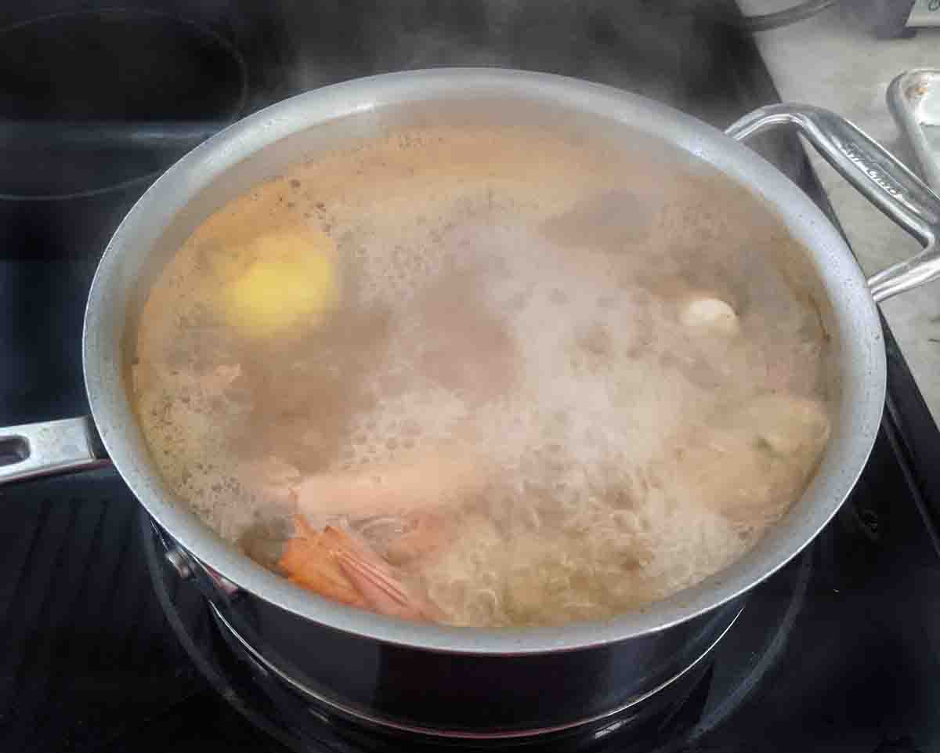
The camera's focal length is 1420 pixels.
Need the closer of the yellow lemon half at <283, 284> and the shrimp at <352, 573> to the camera.
Answer:
shrimp
Judging from the image, how far is the yellow lemon half at <283, 284> from the spot at <338, 321> in centimeters?
Answer:
2.7
I want to know how far the spot at <338, 321> is from the camera. Use centimeters.
Answer:
54.8
Depth to the spot at <204, 41>, please. Use centimeters.
Answer:
71.6
